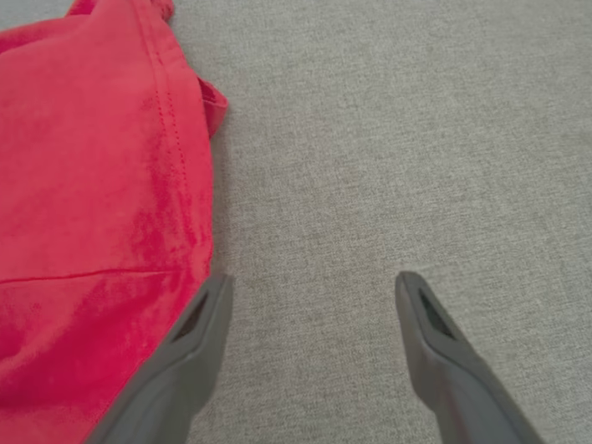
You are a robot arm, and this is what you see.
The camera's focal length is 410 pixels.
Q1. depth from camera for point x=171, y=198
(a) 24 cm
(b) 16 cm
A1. b

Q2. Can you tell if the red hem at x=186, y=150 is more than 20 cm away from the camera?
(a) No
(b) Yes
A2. a

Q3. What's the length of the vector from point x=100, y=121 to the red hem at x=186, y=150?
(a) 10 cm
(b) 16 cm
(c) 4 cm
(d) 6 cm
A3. c

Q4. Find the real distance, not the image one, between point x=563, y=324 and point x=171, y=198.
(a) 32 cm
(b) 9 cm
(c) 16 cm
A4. c

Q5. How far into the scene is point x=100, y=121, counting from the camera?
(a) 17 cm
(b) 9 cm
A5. a

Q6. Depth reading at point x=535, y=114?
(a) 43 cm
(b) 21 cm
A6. b

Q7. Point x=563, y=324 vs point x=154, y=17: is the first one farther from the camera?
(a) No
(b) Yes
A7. a

